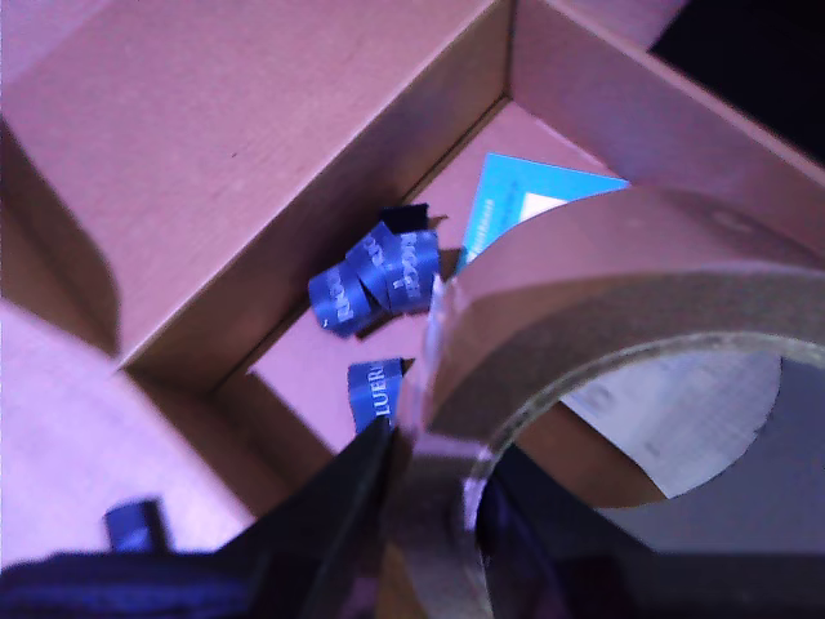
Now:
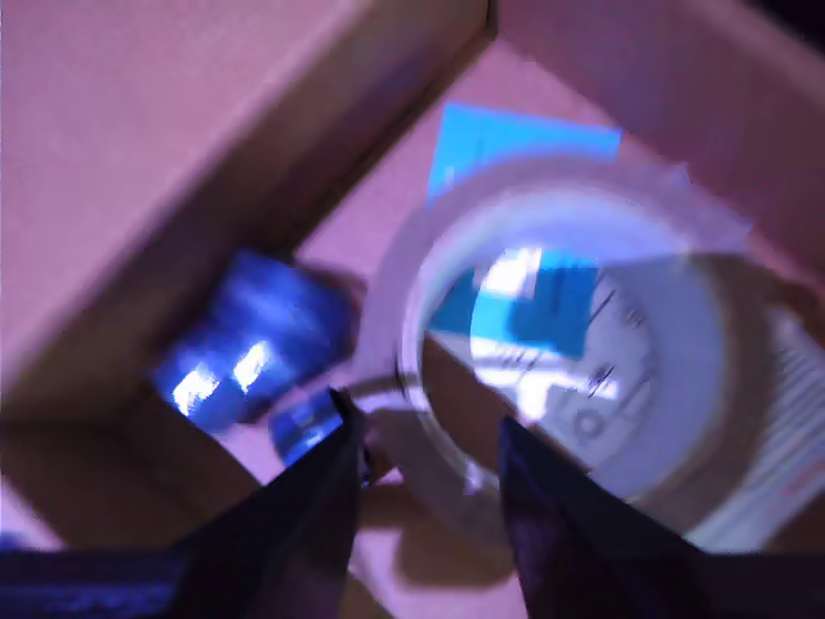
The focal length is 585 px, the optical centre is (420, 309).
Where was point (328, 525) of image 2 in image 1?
on the gripper
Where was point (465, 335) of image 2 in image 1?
hidden
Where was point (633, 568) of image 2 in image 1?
on the gripper
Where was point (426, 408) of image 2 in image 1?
moved
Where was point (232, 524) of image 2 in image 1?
on the gripper
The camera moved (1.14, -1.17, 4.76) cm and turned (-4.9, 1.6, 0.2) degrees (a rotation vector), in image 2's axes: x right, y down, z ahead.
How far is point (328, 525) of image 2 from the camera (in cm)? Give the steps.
Same point in image 1: it moves with the camera, so can't triangulate
Depth ≈ 9.9 cm
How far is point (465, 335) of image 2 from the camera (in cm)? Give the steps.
Same point in image 1: hidden, so can't triangulate
Depth ≈ 20.2 cm
